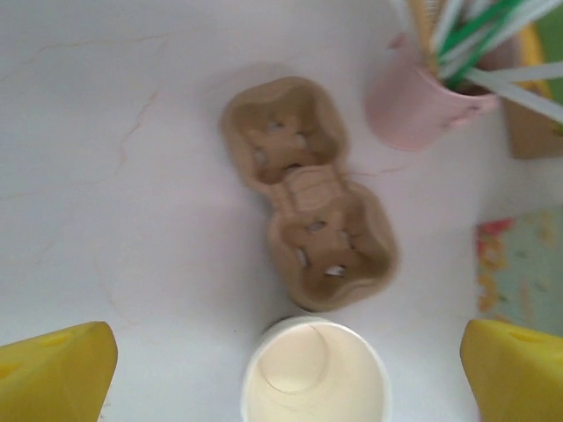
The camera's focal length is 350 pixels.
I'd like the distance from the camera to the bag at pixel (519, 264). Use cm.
29.9 cm

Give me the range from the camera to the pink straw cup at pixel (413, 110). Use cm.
30.3 cm

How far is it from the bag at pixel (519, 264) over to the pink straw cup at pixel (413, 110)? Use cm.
16.3 cm

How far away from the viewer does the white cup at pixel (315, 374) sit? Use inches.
11.9 in

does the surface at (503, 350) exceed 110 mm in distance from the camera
No

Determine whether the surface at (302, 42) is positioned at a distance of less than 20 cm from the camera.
No

